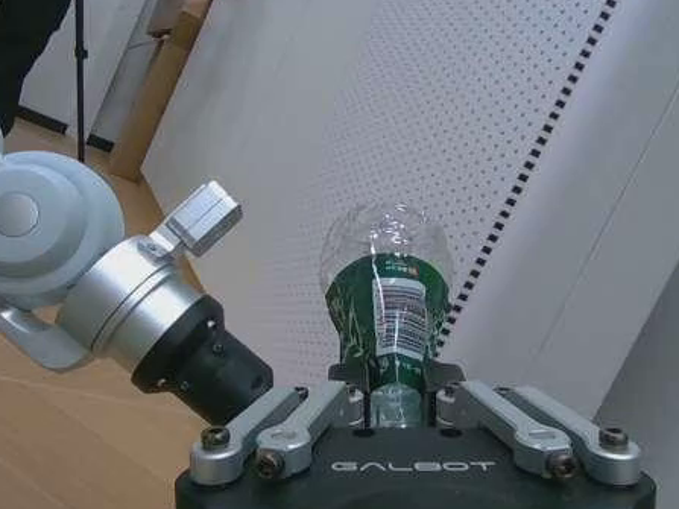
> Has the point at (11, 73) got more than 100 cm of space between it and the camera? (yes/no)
yes
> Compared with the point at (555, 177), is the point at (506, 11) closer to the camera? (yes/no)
no
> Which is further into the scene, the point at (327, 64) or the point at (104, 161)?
the point at (104, 161)
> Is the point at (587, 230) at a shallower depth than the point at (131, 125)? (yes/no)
yes
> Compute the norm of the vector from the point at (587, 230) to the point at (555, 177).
approximately 7.9 cm
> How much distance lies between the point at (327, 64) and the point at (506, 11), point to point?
approximately 53.1 cm
